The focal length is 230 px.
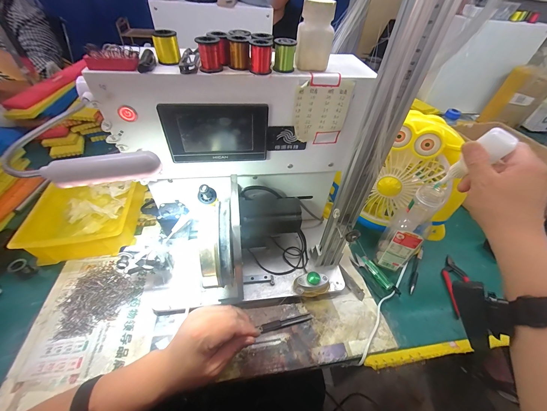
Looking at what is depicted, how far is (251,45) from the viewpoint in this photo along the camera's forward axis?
0.866ft

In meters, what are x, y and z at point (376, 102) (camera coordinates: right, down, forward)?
(0.107, -0.106, 0.243)

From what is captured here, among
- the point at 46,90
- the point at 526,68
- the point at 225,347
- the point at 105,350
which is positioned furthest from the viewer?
the point at 526,68

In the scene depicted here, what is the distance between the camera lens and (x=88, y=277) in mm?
435

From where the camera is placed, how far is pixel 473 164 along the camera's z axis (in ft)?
0.97

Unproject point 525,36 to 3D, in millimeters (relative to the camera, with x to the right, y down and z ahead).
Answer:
(904, -606, 844)

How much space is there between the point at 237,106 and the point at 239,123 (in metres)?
0.02

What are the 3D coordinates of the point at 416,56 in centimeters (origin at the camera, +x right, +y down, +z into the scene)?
(12.7, -13.3, 21.0)

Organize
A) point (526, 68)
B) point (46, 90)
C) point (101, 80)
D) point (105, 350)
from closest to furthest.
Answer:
point (101, 80), point (105, 350), point (46, 90), point (526, 68)

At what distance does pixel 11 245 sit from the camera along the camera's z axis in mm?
391

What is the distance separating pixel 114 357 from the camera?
359 mm

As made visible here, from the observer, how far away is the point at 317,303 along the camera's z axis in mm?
438

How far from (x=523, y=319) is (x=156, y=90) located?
0.46 meters

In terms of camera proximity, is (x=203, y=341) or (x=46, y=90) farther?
(x=46, y=90)

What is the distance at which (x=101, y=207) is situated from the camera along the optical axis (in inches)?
20.99

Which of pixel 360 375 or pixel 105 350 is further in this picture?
pixel 360 375

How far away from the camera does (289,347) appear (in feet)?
1.26

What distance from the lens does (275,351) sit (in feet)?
1.24

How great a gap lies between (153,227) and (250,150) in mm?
332

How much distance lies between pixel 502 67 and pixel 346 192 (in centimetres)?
111.6

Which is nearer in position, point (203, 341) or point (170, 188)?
point (203, 341)

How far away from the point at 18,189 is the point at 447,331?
930mm

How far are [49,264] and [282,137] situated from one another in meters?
0.50
